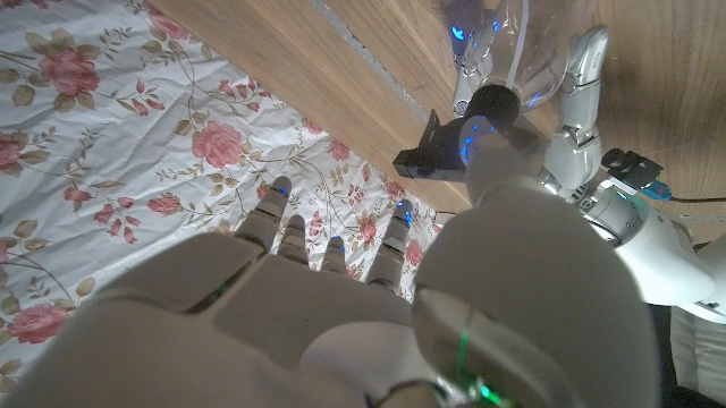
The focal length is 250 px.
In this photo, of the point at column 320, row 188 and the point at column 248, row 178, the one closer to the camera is the point at column 248, row 178.
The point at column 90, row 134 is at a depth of 36cm.
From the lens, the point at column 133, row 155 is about 39cm away.
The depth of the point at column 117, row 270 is 38cm.
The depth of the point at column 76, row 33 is 35cm.
